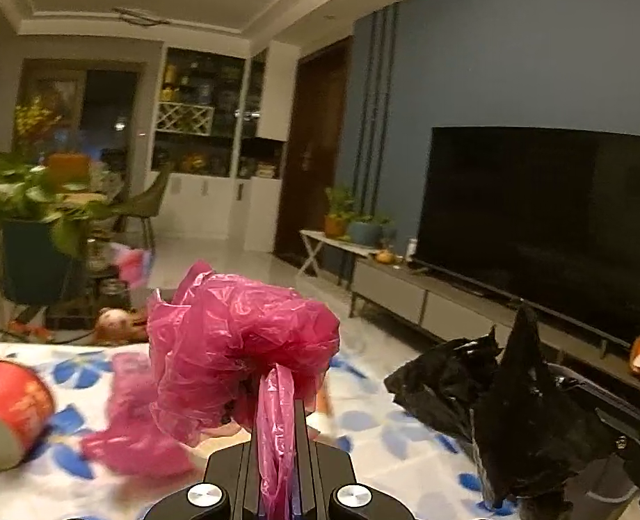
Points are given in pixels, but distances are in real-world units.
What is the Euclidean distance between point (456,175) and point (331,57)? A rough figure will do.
approx. 2.3 m

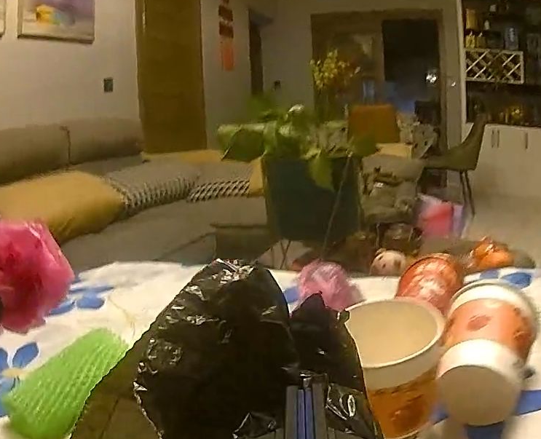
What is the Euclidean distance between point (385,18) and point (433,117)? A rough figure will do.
approx. 1.3 m

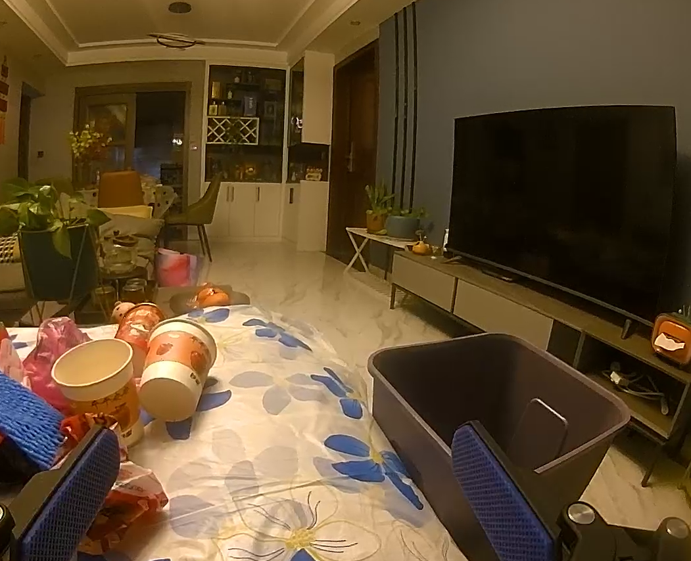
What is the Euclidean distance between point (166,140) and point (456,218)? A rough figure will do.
approx. 3.9 m

